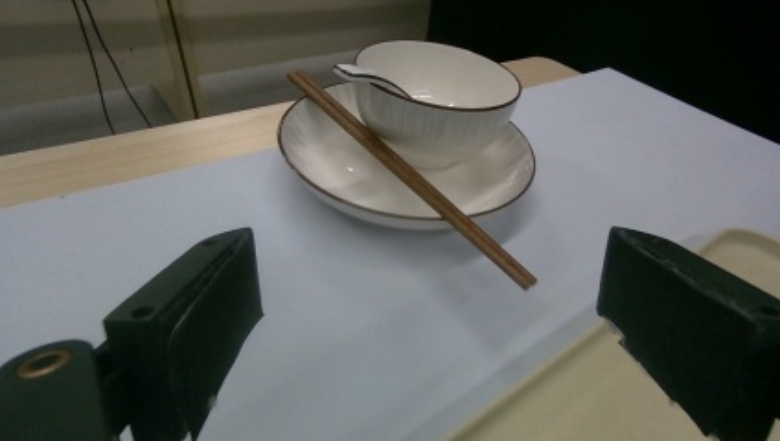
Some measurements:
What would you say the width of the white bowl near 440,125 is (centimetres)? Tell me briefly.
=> The real width of the white bowl near 440,125 is roughly 9.8 centimetres.
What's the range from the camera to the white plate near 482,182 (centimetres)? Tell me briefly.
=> The white plate near 482,182 has a depth from the camera of 29.0 centimetres.
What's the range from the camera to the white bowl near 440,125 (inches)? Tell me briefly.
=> The distance from the camera to the white bowl near 440,125 is 9.4 inches.
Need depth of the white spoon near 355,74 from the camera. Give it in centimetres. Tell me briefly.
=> The estimated depth of the white spoon near 355,74 from the camera is 21.5 centimetres.
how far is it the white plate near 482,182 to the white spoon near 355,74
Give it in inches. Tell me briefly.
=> Between the white plate near 482,182 and the white spoon near 355,74, the distance is 4.9 inches.
